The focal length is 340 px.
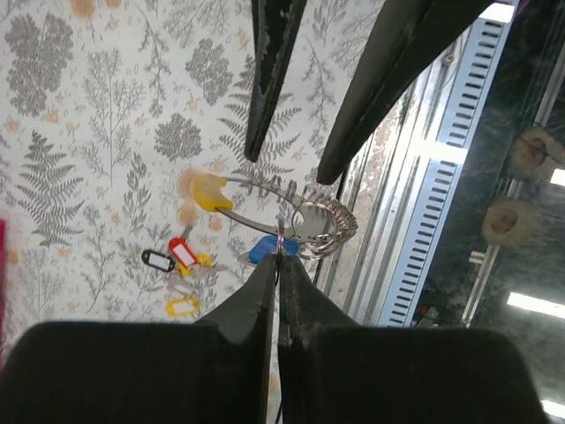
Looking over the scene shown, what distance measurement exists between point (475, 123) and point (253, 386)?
42.5 cm

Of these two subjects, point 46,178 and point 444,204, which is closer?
point 444,204

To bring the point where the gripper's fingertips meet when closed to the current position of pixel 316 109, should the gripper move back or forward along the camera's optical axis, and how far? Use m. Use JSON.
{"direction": "forward", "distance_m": 0.257}

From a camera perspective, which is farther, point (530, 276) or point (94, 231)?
point (94, 231)

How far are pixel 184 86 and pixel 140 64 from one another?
0.06 meters

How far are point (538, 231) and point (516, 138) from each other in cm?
11.5

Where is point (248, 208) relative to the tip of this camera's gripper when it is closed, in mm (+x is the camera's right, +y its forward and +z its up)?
(-42, 287, 28)

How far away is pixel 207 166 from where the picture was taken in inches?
17.00

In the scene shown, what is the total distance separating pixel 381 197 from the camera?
417 mm

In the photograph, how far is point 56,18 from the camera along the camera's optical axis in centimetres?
41.7

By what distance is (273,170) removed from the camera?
0.42m

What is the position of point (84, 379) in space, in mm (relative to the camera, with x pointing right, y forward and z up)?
(-18, 30, -14)

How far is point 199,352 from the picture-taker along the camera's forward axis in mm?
32

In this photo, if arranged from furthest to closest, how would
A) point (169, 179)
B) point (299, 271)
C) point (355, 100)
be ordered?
point (169, 179)
point (299, 271)
point (355, 100)

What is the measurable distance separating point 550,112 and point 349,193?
240mm

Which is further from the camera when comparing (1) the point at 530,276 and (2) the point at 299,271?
(1) the point at 530,276

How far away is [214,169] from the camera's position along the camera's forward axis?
0.43 m

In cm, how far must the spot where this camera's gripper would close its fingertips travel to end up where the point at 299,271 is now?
3.4

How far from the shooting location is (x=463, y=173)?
0.40 metres

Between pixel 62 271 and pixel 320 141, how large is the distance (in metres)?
0.40

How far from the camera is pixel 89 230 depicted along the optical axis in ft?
1.52

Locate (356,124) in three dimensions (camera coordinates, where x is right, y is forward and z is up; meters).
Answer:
(0.020, 0.097, 0.026)

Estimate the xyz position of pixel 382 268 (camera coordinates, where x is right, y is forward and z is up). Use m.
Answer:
(0.124, 0.434, -0.066)

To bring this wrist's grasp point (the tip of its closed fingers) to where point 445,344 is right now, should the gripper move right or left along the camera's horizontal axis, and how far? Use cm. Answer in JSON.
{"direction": "right", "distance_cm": 1.9}

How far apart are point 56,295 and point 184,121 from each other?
0.31 metres

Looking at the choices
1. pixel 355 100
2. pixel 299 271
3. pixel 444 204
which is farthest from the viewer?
pixel 444 204

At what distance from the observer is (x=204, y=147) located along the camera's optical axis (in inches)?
16.85
